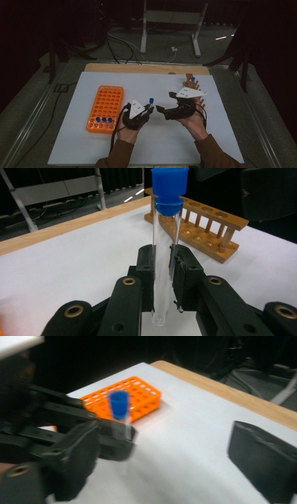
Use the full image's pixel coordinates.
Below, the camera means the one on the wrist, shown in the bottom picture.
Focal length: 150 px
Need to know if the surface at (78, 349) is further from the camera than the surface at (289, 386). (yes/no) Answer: no
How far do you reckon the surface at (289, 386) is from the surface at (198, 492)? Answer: 164.0 centimeters
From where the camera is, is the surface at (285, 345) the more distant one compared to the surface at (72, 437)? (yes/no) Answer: yes
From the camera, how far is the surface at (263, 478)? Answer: 7.0 centimeters
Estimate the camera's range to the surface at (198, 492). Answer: 24.3 centimeters
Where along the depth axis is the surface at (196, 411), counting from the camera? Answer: 38.2 centimeters
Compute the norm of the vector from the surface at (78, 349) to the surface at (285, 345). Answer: 155.4 centimeters
